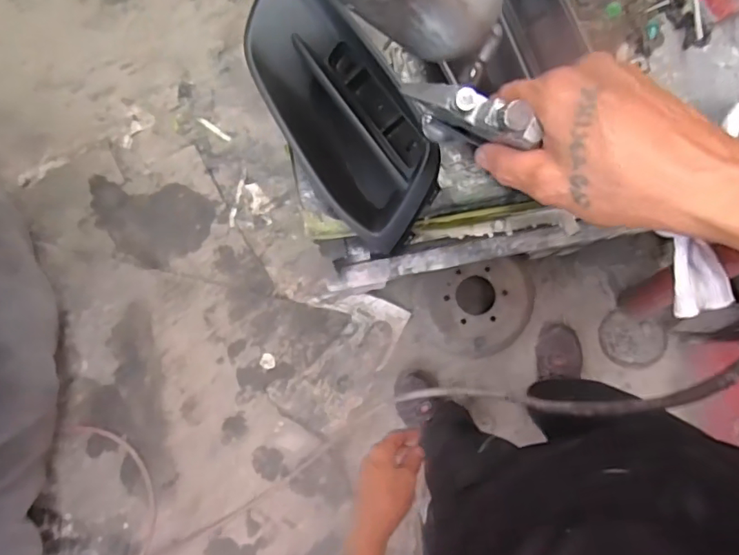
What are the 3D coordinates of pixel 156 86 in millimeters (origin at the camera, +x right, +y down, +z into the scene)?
(-598, -533, 1410)

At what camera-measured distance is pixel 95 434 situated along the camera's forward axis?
4.353ft

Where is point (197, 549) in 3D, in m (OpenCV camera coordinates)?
(-0.449, 0.708, 1.307)

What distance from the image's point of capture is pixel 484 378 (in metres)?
1.307

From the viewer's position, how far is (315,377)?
4.319 ft

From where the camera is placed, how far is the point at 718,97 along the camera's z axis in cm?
56.1

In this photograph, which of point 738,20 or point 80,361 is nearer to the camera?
point 738,20

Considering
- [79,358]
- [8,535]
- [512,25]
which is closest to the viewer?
[512,25]

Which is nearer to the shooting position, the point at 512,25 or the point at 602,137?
the point at 602,137

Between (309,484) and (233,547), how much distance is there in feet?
0.841

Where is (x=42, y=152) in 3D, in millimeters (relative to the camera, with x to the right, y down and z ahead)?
(-926, -354, 1410)

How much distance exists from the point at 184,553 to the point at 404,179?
1.247m

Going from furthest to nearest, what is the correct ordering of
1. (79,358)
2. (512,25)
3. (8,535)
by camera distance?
1. (79,358)
2. (8,535)
3. (512,25)

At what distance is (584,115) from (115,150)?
142.2 cm

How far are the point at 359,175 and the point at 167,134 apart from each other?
1033 mm

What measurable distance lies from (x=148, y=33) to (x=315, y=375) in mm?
1050

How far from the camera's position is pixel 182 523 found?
4.301ft

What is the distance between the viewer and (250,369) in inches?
52.56

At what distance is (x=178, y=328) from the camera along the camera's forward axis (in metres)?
1.353

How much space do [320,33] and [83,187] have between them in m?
1.118

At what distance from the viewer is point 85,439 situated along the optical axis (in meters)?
1.327

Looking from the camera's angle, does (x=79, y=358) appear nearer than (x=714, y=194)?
No

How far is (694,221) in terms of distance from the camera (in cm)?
24.9
